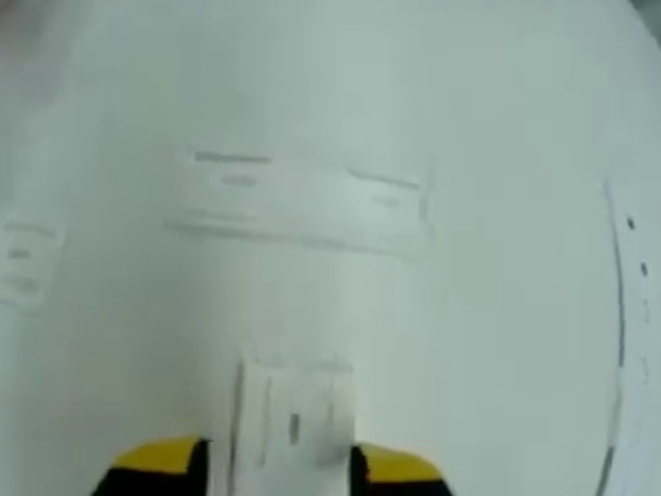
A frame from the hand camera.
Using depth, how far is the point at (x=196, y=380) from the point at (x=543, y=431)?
173 millimetres
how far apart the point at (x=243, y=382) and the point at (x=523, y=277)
139 millimetres
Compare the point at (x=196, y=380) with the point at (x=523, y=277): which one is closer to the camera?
The point at (x=196, y=380)
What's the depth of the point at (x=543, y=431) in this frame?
145 millimetres
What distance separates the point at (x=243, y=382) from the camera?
120 millimetres
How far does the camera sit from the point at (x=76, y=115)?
130 millimetres
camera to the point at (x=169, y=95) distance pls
142 millimetres
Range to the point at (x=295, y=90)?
156 millimetres
